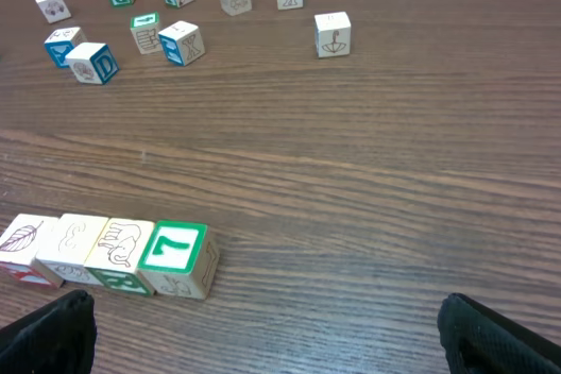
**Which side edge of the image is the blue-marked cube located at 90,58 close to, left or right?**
left

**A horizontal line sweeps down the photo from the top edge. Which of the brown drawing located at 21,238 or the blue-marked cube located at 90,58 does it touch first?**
the blue-marked cube

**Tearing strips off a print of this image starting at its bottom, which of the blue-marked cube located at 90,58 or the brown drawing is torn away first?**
the brown drawing

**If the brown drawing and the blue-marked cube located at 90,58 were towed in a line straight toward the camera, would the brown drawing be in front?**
yes

